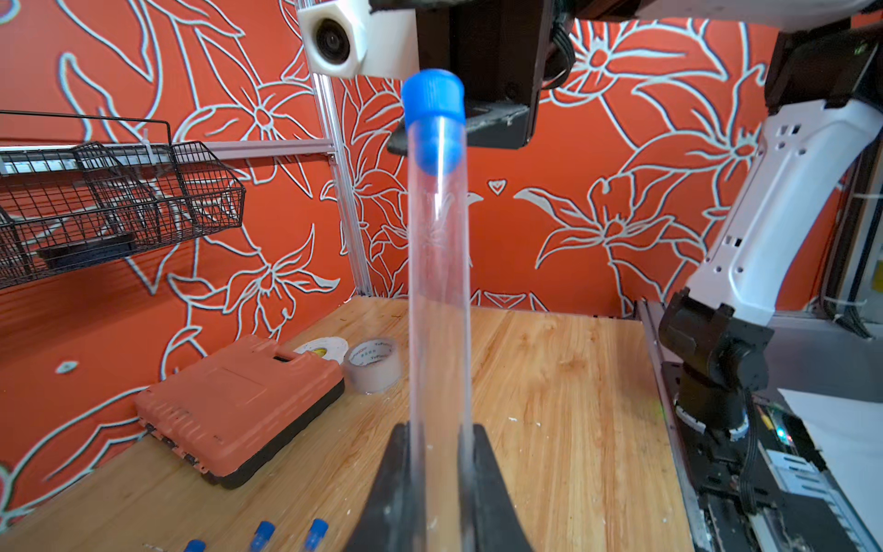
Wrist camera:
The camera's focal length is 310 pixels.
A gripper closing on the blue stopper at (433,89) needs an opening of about 0.6 in.
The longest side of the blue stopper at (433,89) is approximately 1.0 in.
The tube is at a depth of 2.7 in.
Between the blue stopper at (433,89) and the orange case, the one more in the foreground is the blue stopper.
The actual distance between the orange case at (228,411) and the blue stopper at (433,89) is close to 20.0 in.
